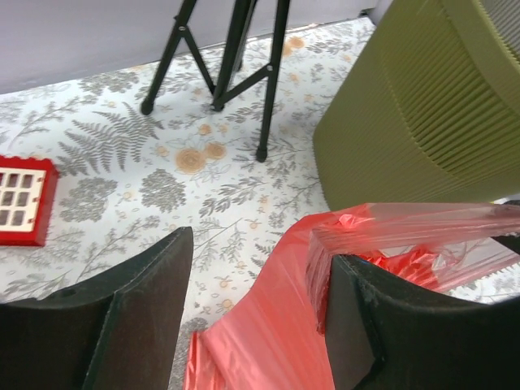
[request] How far apart sideways are the gripper tips and the small red box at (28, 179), and in what direction in millimeters? Write numbers in words.
[reply] Two hundred fifty-four millimetres to the left
[request] fingertips—the olive-green trash bin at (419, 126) distance in millimeters? Write numbers in words.
[reply] Two hundred twenty-seven millimetres
[request] Robot self-check: advance 100 millimetres in gripper direction; still short of the small red box? Return a boolean.
[reply] True
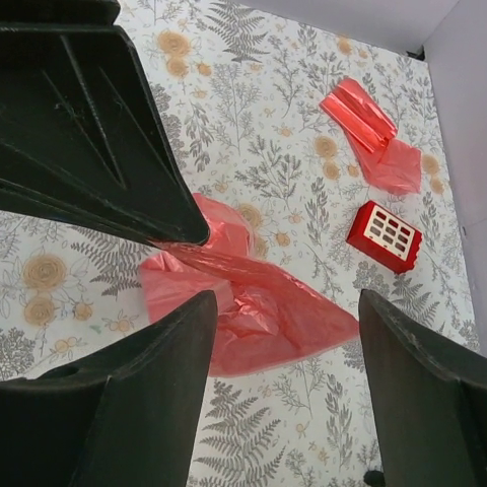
[request] How far apart sideways are the gripper tips and the small red box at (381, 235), and in what direction in millimeters? Write numbers in words.
[reply] One hundred twenty-eight millimetres to the right
[request] Robot self-check: advance 640 millimetres in gripper direction; still short of the small red box? Return a boolean.
[reply] False
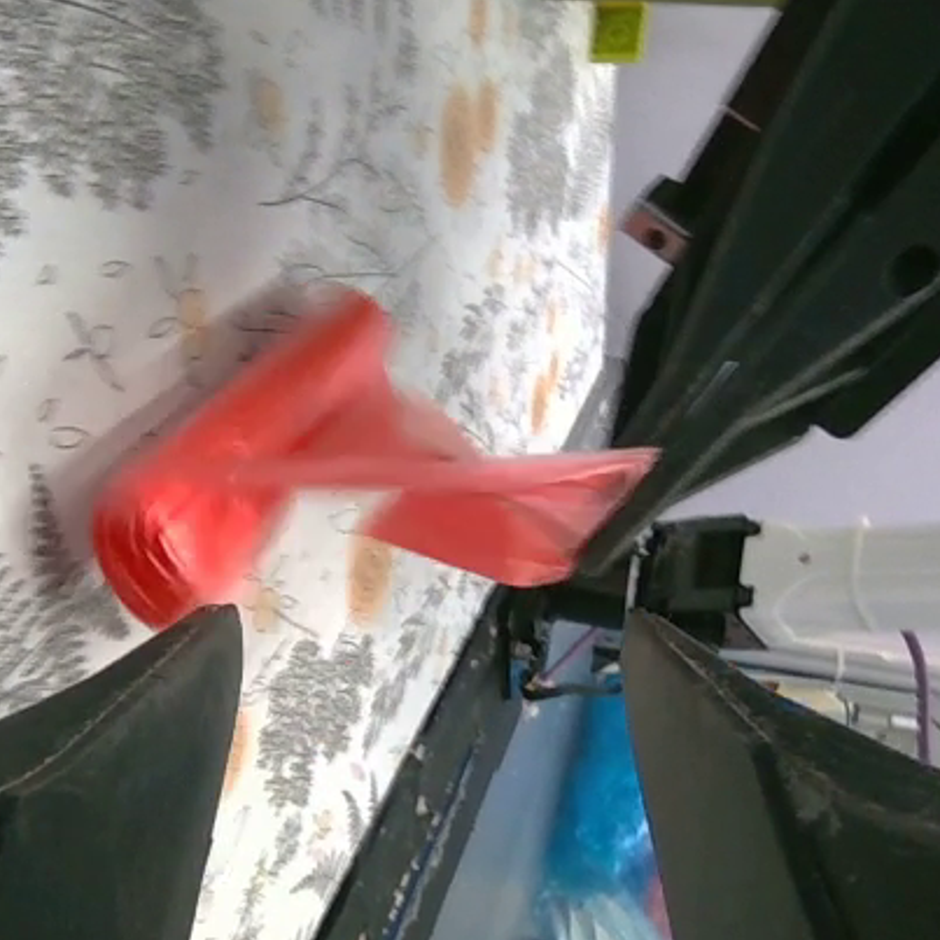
[request] How far apart sideways are the gripper tips and the red trash bag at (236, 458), and in what direction in millimeters? Write numbers in words.
[reply] Forty millimetres to the left
[request] Robot self-check: advance 100 millimetres in gripper direction; still short of the red trash bag? Return a boolean.
[reply] False
